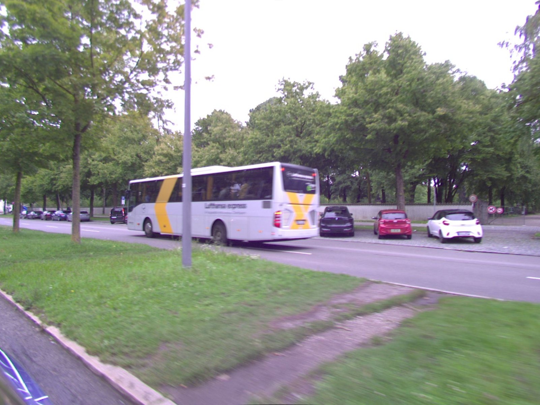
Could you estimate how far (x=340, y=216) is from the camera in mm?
12269

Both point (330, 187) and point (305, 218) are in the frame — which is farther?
point (330, 187)

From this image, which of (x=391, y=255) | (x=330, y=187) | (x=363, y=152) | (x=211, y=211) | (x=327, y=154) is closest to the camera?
(x=391, y=255)

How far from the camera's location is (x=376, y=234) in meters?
19.5

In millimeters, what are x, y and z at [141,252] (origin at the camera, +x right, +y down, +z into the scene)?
(-3973, 1495, 10553)

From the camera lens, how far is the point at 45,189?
53281 millimetres

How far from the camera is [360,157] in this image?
23166 mm

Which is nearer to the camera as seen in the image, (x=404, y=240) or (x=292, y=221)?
(x=292, y=221)

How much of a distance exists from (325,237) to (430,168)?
24464mm

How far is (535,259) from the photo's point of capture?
10.4 m

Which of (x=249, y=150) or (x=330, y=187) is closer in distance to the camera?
(x=330, y=187)

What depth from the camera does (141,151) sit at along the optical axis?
129 feet

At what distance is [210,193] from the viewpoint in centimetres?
1451

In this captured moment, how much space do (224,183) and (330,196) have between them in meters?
6.90

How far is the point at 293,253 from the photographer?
1129 cm

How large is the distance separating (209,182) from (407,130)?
1134 centimetres

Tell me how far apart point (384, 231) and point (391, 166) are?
22.1 feet

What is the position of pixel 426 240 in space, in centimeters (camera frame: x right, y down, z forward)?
(786, 184, 1667)

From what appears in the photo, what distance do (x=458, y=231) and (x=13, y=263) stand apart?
15.6 m

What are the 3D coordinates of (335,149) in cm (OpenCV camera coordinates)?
(439, -341, 2221)

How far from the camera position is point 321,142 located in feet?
67.4

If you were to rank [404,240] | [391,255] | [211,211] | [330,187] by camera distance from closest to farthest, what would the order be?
[391,255] → [330,187] → [211,211] → [404,240]

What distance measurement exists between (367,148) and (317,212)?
38.2 ft
